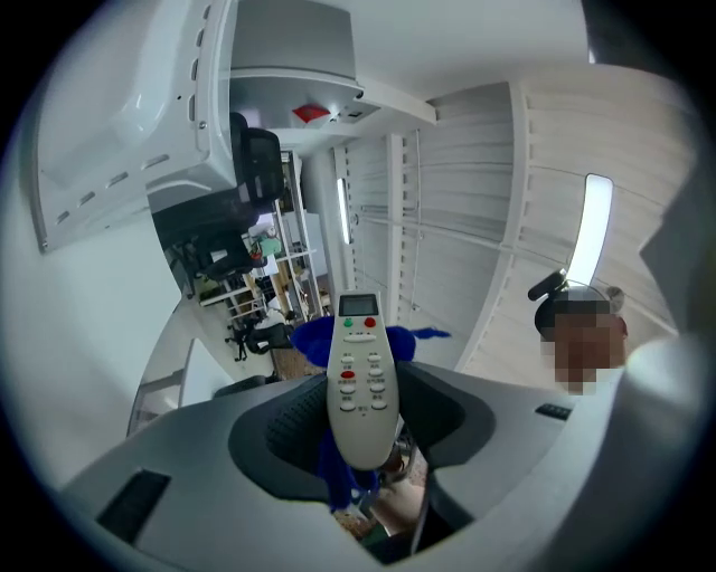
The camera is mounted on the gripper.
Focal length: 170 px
Input: Depth comparison between the cloth at column 310, row 336 and pixel column 279, row 167: which is farther?
Output: pixel column 279, row 167
Input: What is the depth value of pixel column 480, row 339? Round it. Say it as you would aloud.
Output: one hundred seventy centimetres
Input: In this image, which is closer: pixel column 294, row 237 or pixel column 224, row 199?
Output: pixel column 224, row 199
Input: depth from camera for pixel column 413, row 325
Round it. Say it as you would aloud.
Output: two hundred ninety-eight centimetres
Input: What depth does the camera see pixel column 312, row 308 at? Round it. Say it as you would aloud.
Output: four hundred forty-four centimetres
Input: How far is pixel column 364, row 198 from where the picture was taken? Round it. Say it as you would aloud.
Output: two hundred eighty-six centimetres
